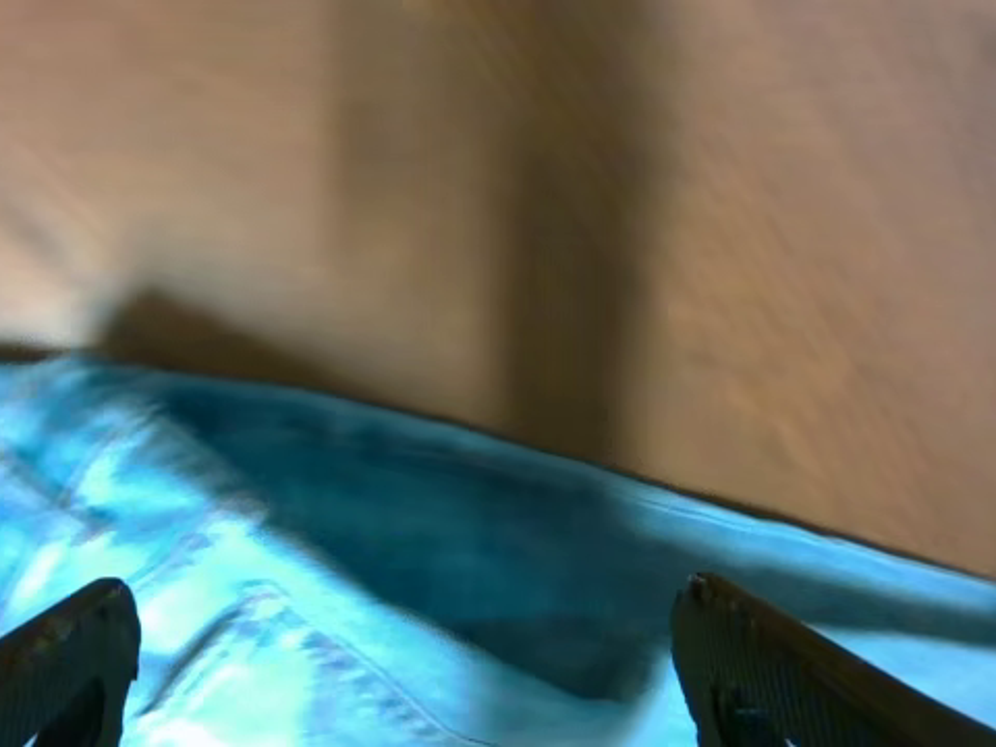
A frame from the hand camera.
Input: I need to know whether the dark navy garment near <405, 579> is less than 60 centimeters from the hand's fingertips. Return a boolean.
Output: true
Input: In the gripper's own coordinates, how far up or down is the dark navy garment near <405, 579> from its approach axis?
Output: down: 17.4 centimeters
